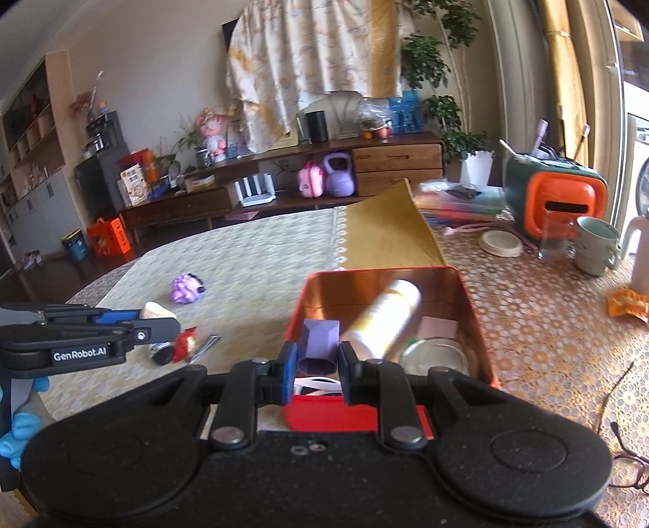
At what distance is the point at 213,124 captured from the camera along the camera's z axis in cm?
189.2

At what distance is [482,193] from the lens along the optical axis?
0.532m

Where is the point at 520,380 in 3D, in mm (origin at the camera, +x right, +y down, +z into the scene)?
(211, 108, 252)

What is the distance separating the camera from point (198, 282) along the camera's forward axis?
479 millimetres

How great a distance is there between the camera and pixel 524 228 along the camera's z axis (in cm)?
44.3

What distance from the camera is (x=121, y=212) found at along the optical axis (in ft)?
7.081

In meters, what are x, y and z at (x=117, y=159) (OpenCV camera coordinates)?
(-1.787, -1.035, 2.085)

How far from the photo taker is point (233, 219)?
218.1cm

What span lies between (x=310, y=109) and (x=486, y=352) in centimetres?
195.7

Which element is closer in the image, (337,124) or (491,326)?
(491,326)

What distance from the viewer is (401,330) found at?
13.09 inches

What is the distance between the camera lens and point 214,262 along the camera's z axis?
600 mm

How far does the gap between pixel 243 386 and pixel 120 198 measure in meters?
2.800

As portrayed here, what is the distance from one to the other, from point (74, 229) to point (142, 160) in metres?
1.250

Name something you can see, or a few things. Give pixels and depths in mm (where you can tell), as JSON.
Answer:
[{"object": "dark round tin", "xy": [162, 353], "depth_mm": 362}, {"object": "green mug", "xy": [596, 243]}, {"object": "white-and-yellow bottle", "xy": [385, 317], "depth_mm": 301}, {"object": "purple hexagonal block", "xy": [319, 343], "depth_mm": 134}, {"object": "red packet", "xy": [185, 343], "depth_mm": 368}, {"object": "nail clipper", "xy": [204, 347], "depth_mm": 372}]

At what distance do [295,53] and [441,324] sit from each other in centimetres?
186.1

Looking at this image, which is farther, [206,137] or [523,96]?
[206,137]

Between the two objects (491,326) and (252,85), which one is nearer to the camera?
(491,326)
